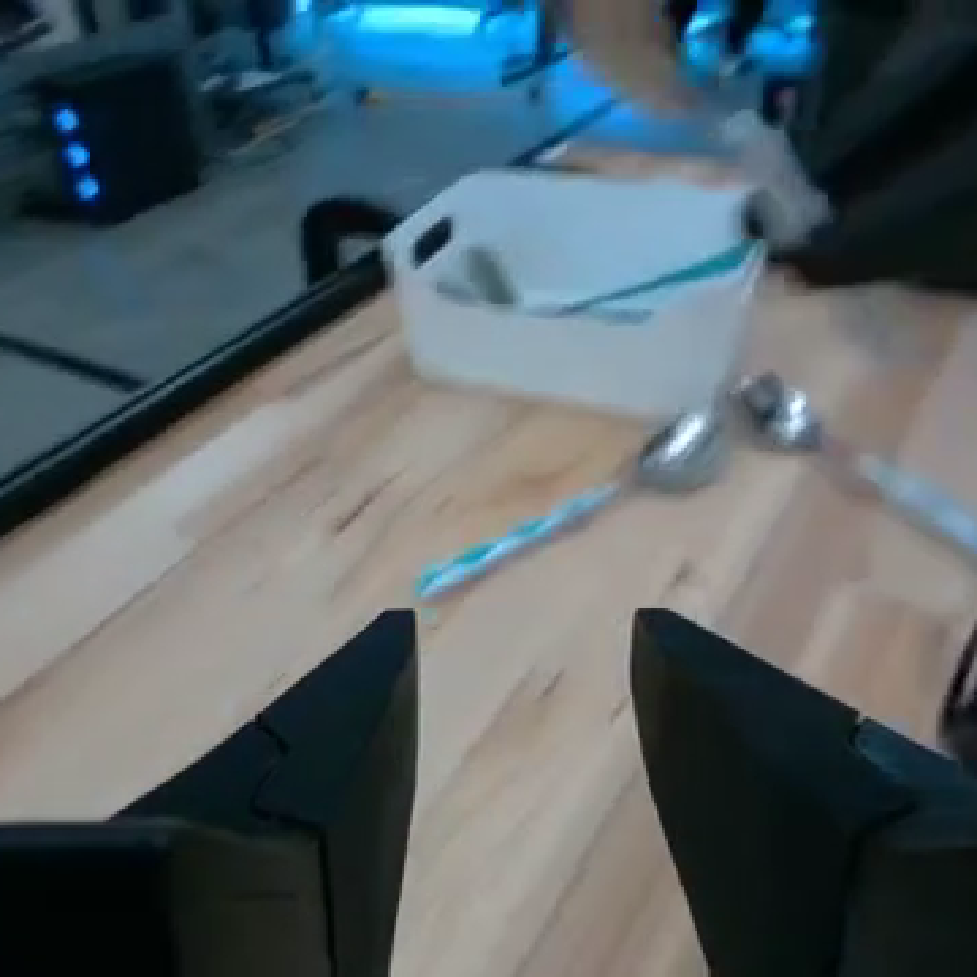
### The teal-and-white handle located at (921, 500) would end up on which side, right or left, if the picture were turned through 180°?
left

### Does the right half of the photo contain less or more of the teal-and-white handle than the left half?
more

